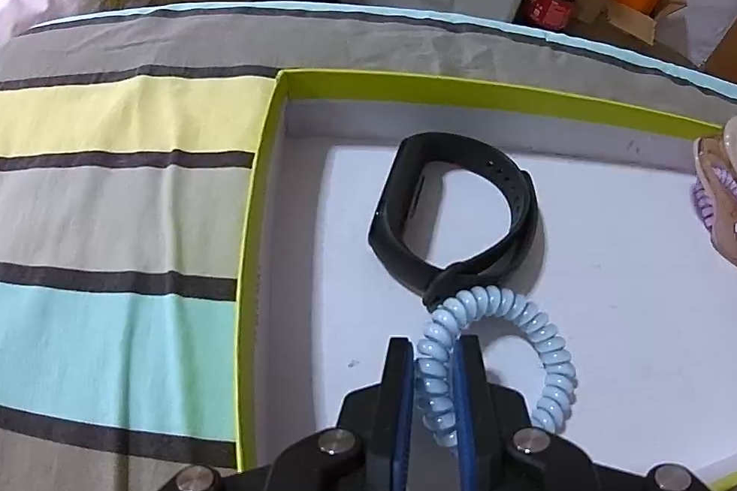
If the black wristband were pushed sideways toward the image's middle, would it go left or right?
left
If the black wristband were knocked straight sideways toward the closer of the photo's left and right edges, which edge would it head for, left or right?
right
